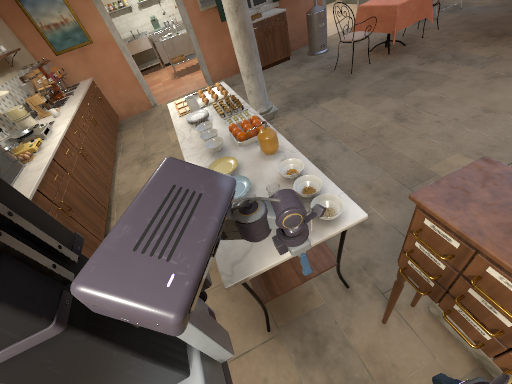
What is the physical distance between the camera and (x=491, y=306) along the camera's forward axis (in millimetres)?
603

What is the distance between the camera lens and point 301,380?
1.338 metres

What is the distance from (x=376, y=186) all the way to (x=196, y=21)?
4.520 meters

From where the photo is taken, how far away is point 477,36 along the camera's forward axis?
3759 millimetres

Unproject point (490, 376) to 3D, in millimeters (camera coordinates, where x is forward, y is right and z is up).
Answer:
(1173, 1155, -909)

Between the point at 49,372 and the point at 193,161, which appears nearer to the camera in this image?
the point at 49,372

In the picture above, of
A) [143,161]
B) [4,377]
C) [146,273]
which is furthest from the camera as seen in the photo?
[143,161]

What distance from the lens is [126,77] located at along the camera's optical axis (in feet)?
15.122

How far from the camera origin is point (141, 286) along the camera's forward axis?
203mm

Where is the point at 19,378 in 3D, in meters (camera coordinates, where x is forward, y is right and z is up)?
(0.274, -0.272, -0.215)

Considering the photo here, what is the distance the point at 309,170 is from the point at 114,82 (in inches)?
192.23

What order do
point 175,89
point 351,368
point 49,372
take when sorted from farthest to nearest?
point 175,89 → point 351,368 → point 49,372

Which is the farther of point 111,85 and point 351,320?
point 111,85

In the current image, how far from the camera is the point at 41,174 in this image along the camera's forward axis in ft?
6.410

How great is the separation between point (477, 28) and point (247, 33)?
159.97 inches

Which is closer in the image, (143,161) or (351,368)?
(351,368)

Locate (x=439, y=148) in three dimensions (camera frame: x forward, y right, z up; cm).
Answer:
(230.3, 177.4, 42.0)

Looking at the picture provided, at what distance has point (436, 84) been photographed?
3.091m

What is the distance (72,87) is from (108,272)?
17.479ft

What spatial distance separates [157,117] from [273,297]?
171.74 inches

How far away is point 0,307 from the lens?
7.75 inches

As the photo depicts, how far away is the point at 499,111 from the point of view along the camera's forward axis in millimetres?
2459

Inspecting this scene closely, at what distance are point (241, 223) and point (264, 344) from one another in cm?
141.3
